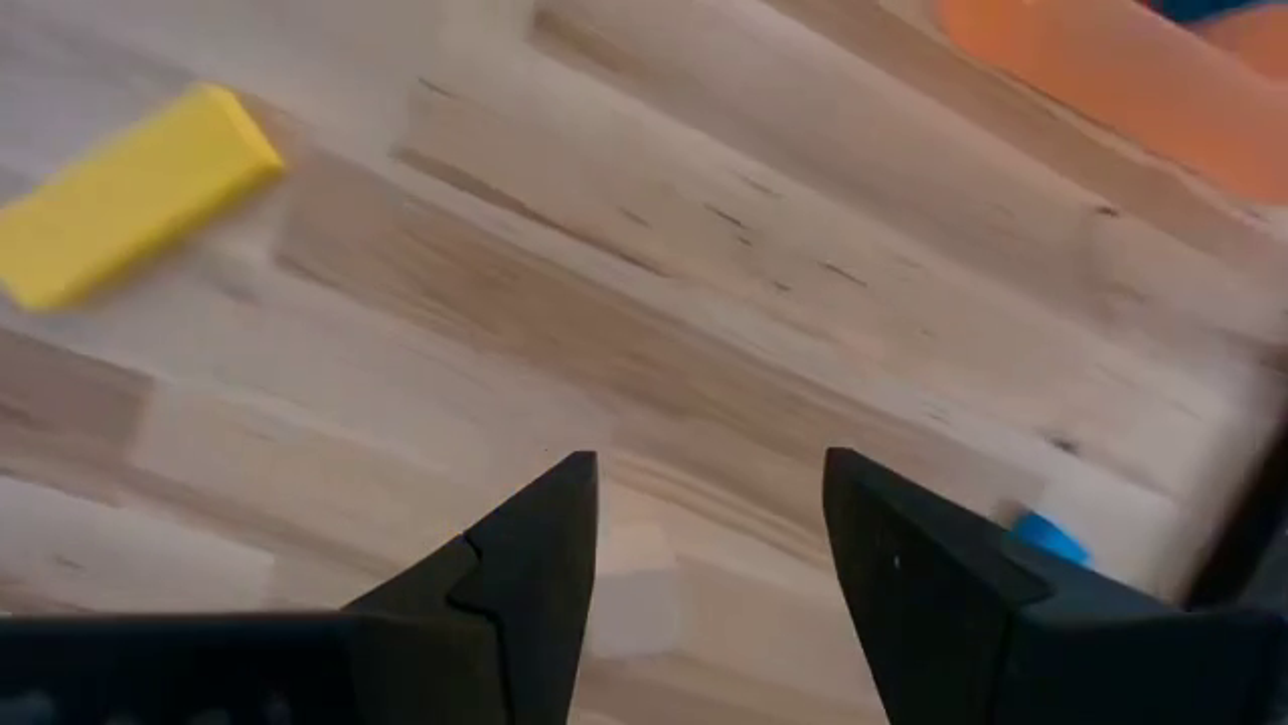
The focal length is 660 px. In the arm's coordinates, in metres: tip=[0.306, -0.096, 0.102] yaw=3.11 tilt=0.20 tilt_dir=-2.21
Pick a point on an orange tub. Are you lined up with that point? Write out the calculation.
Orange tub: pixel (1128, 91)
Spot straight below the gripper: (647, 354)
Error right in the picture ≈ 0.173 m
Error up in the picture ≈ 0.090 m
Picture right, in the arm's axes = (cos(yaw), sin(yaw)) = (cos(3.11), sin(3.11)) = (-1.000, 0.032)
Picture up, in the arm's axes = (-sin(yaw), cos(yaw)) = (-0.032, -1.000)
Move = error right × picture right + error up × picture up = 0.173 × (-1.000, 0.032) + 0.090 × (-0.032, -1.000) = (-0.176, -0.084) m
Goal = tip + move = (0.306, -0.096) + (-0.176, -0.084) = (0.130, -0.180) m
Length of the move = √((-0.176)² + (-0.084)²) = 0.195 m
Lined up (within 0.02 m)? 0.195 ≥ 0.02, so no
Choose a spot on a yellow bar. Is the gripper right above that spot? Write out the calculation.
Yellow bar: pixel (131, 196)
Spot straight below the gripper: (647, 354)
Error right in the picture ≈ -0.141 m
Error up in the picture ≈ 0.050 m
Picture right, in the arm's axes = (cos(yaw), sin(yaw)) = (cos(3.11), sin(3.11)) = (-1.000, 0.032)
Picture up, in the arm's axes = (-sin(yaw), cos(yaw)) = (-0.032, -1.000)
Move = error right × picture right + error up × picture up = -0.141 × (-1.000, 0.032) + 0.050 × (-0.032, -1.000) = (0.139, -0.055) m
Goal = tip + move = (0.306, -0.096) + (0.139, -0.055) = (0.445, -0.151) m
Length of the move = √(0.139² + (-0.055)²) = 0.149 m
Lined up (within 0.02 m)? 0.149 ≥ 0.02, so no
